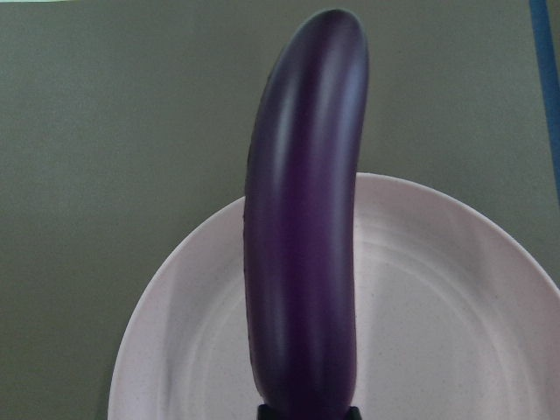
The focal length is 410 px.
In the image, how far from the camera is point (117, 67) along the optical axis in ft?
0.922

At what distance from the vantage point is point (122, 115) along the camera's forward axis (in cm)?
27.1

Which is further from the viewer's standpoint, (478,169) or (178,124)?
(178,124)

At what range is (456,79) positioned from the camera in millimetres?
256

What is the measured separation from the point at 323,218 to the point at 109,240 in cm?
17.3

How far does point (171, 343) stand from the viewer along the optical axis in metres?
0.216

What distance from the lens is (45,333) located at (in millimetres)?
237

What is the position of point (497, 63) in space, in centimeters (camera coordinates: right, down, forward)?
(13.7, -9.4, 25.6)

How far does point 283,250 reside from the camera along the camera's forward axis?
4.55 inches

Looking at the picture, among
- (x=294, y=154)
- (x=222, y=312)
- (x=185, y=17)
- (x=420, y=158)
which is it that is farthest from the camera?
(x=185, y=17)

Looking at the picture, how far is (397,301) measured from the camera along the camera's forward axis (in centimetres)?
21.8

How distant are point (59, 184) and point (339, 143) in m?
0.207

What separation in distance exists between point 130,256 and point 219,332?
7.2 cm

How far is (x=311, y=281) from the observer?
0.385ft

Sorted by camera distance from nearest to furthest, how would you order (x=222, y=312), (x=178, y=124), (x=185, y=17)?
(x=222, y=312) → (x=178, y=124) → (x=185, y=17)

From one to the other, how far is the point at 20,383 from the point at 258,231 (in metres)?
0.204

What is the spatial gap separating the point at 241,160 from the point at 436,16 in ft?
0.527

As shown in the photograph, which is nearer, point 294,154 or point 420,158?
point 294,154

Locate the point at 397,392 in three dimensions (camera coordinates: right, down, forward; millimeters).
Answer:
(60, 92, 208)

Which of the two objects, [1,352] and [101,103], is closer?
[1,352]

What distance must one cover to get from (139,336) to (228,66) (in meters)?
0.177

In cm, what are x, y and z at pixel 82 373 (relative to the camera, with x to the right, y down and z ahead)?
(-11.2, 9.1, 22.9)

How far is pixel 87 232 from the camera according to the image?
0.824 ft
